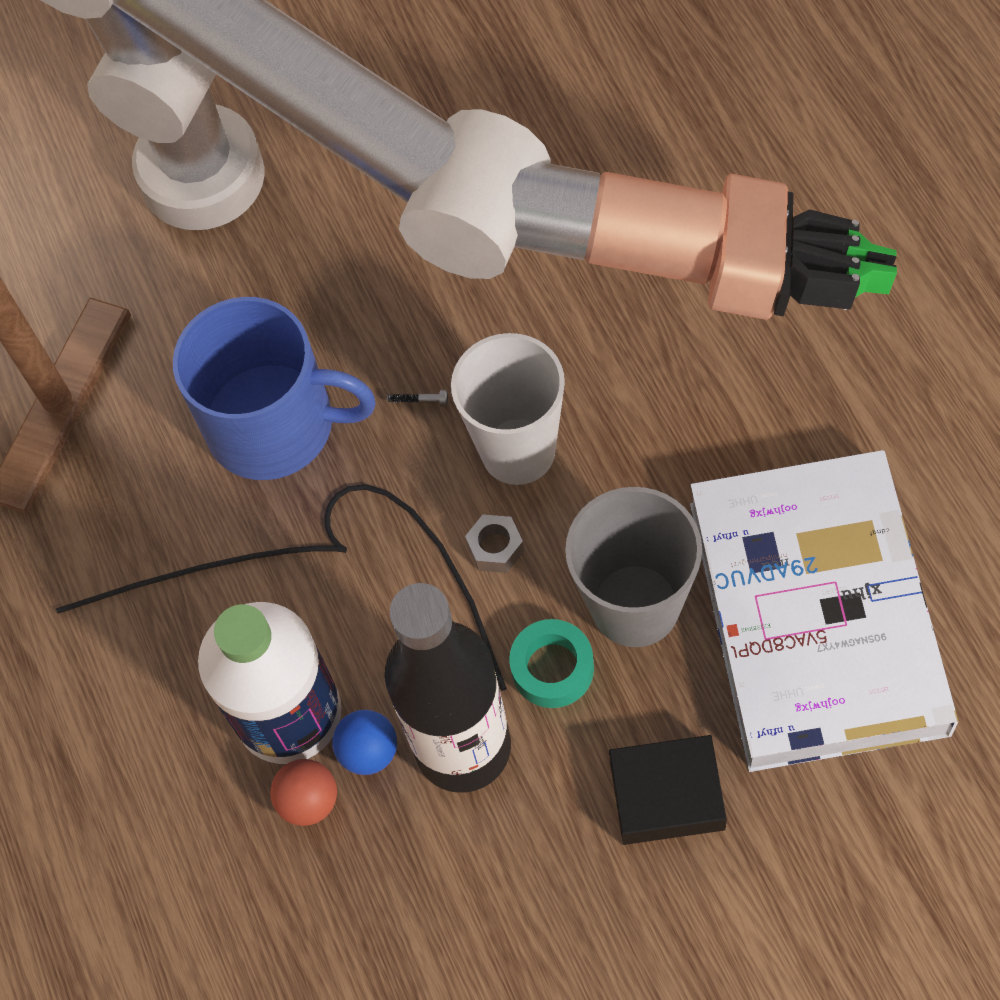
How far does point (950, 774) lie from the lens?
1127mm

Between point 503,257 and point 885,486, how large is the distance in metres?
0.286

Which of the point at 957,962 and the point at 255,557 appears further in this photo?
the point at 255,557

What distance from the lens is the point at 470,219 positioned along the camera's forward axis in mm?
1069

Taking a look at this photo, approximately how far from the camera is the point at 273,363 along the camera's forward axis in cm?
127.1

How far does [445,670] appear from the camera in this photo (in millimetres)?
990

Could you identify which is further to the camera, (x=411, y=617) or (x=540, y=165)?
(x=540, y=165)

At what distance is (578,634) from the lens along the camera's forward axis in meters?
1.162

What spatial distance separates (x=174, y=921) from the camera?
112.6 cm

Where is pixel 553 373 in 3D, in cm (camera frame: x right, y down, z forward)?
(3.3, -7.8, 116.6)

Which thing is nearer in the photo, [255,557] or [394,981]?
[394,981]

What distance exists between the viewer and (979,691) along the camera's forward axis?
114.7cm

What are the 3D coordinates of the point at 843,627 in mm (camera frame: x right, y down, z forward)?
(208, 77, 1138)

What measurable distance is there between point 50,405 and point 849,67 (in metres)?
0.608

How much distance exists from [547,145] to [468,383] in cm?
24.4

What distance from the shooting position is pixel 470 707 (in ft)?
3.343

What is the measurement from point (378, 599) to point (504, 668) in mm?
94
